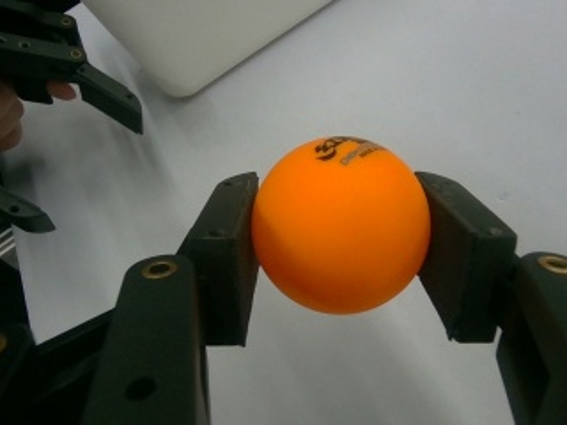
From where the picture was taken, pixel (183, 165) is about 25 cm away.
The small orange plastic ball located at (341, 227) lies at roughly 8 cm from the camera.
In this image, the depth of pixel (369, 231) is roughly 8 cm.
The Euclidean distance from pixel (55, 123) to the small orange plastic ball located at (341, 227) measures 32 cm.
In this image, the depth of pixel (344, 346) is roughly 17 cm.
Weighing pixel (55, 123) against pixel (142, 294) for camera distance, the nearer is pixel (142, 294).
